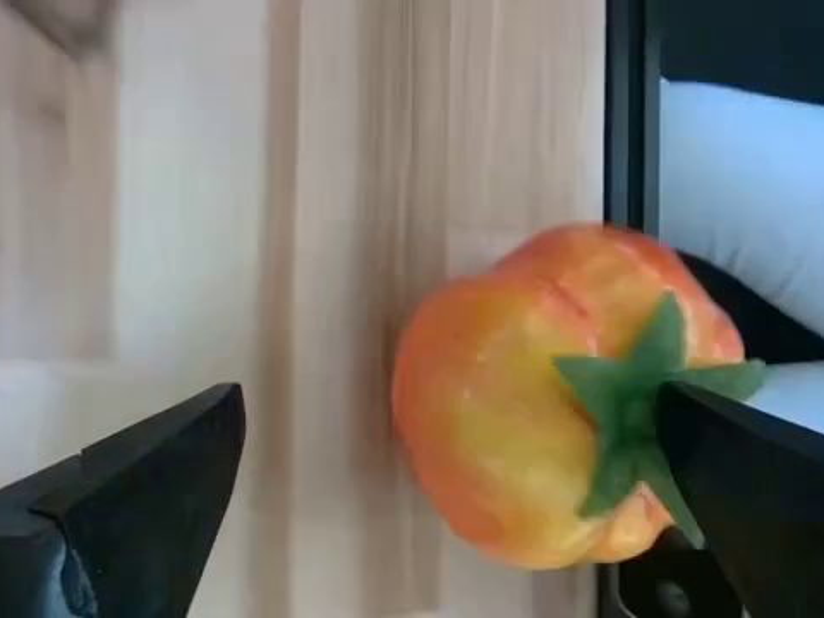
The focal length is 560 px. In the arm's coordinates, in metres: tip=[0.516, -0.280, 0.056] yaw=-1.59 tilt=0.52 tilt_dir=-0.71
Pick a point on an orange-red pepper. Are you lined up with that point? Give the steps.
Orange-red pepper: at (534, 421)
Going straight down, the gripper lands at: (381, 391)
Gap right in the image ≈ 0.014 m
Gap up in the image ≈ -0.002 m
Image right, in the arm's axes = (cos(yaw), sin(yaw)) = (cos(-1.59), sin(-1.59)) = (-0.019, -1.000)
Image up, in the arm's axes = (-sin(yaw), cos(yaw)) = (1.000, -0.019)
Move = gap right × image right + gap up × image up = 0.014 × (-0.019, -1.000) + (-0.002) × (1.000, -0.019) = (-0.002, -0.014) m
New position = tip + move = (0.516, -0.280) + (-0.002, -0.014) = (0.514, -0.294) m
Distance to move = √((-0.002)² + (-0.014)²) = 0.014 m
Lined up (within 0.02 m)? 0.014 < 0.02, so yes
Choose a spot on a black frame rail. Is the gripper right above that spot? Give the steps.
Black frame rail: at (627, 103)
Going straight down, the gripper lands at: (381, 391)
Gap right in the image ≈ 0.079 m
Gap up in the image ≈ 0.089 m
Image right, in the arm's axes = (cos(yaw), sin(yaw)) = (cos(-1.59), sin(-1.59)) = (-0.019, -1.000)
Image up, in the arm's axes = (-sin(yaw), cos(yaw)) = (1.000, -0.019)
Move = gap right × image right + gap up × image up = 0.079 × (-0.019, -1.000) + 0.089 × (1.000, -0.019) = (0.087, -0.081) m
New position = tip + move = (0.516, -0.280) + (0.087, -0.081) = (0.603, -0.361) m
Distance to move = √(0.087² + (-0.081)²) = 0.119 m
Lined up (within 0.02 m)? 0.119 ≥ 0.02, so no
